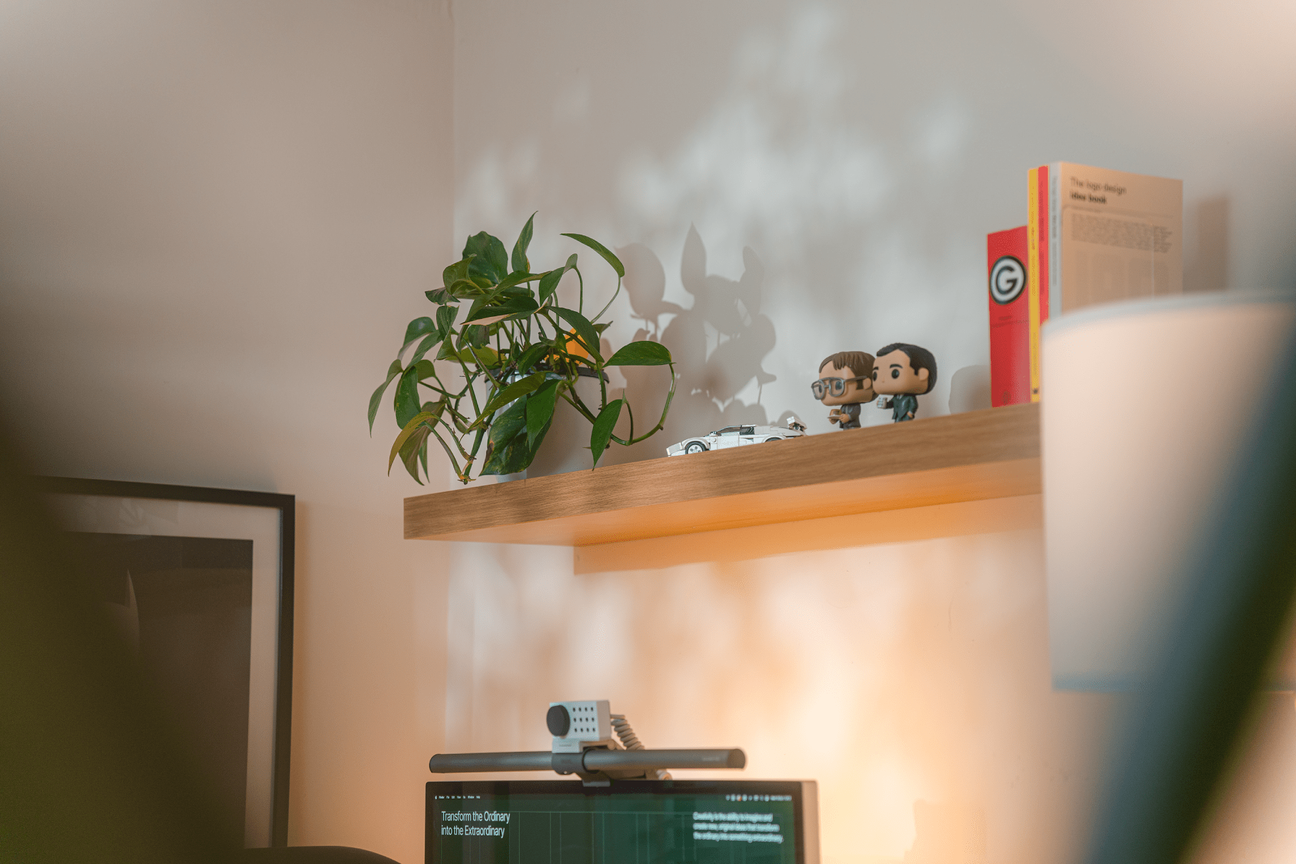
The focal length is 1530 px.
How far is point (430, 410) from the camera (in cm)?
224.6
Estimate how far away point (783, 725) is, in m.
2.098
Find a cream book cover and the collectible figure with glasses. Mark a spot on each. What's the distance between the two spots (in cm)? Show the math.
Cream book cover: pixel (1112, 236), depth ≈ 163.1 cm
Collectible figure with glasses: pixel (845, 385), depth ≈ 187.6 cm
Difference in the image plane ≈ 29.5 cm
Depth difference = 187.6 − 163.1 = 24.5 cm
Total distance = √(difference in the image plane² + depth difference²) = √(29.5² + 24.5²) = 38.3 cm
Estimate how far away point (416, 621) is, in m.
2.622
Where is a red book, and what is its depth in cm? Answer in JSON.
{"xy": [1008, 317], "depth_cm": 172.9}
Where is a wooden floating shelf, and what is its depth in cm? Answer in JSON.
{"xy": [752, 483], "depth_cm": 185.9}
